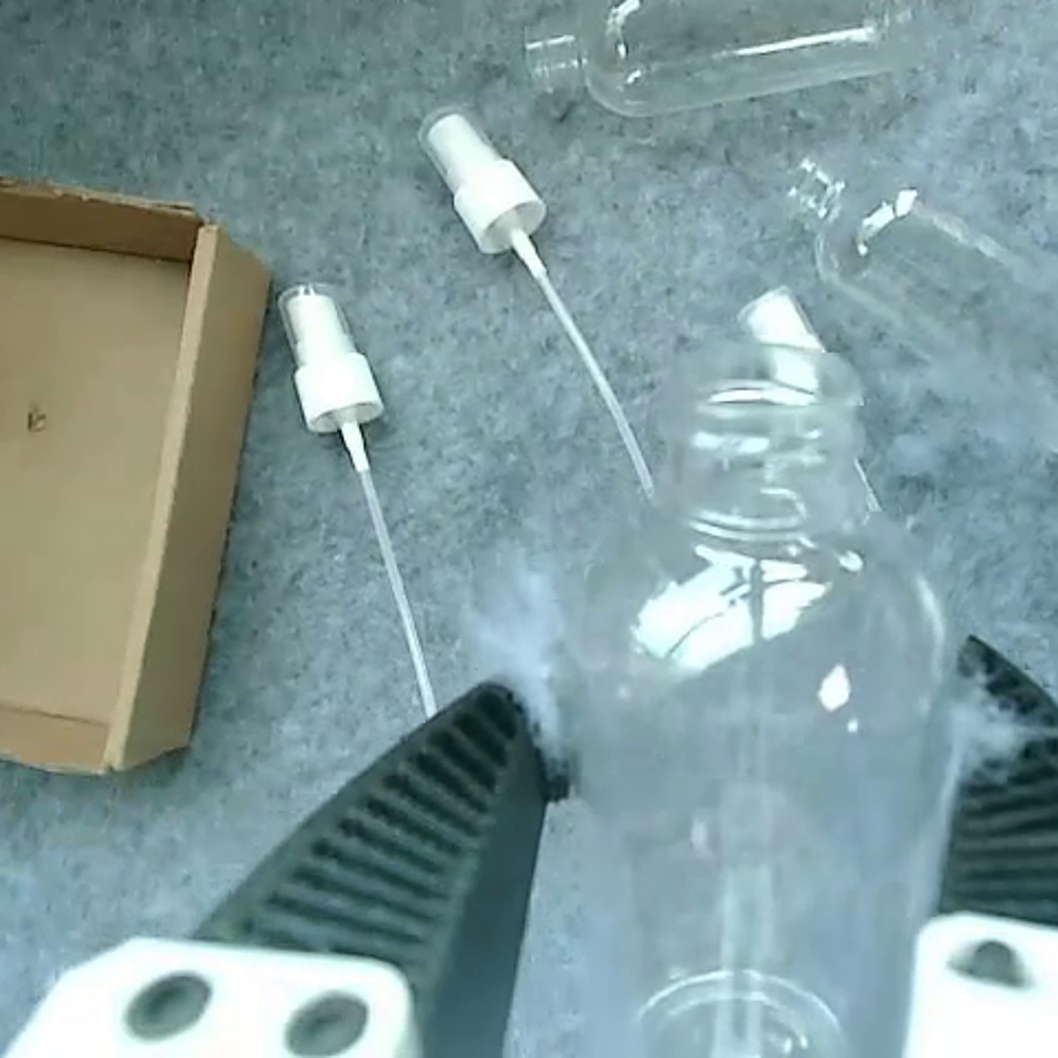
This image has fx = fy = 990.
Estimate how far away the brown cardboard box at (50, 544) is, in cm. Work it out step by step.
Real size ≈ 15.7 cm
Edge pixels: (22, 762), (97, 192)
Size in the image = √((97 − 22)² + (762 − 192)²) = 575 px
Distance from the camera = focal length × real size ÷ size in the image = 990 × 15.7 ÷ 575 = 27.0 cm
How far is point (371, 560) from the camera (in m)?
0.306
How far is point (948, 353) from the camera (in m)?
0.297
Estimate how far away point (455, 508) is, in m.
0.305
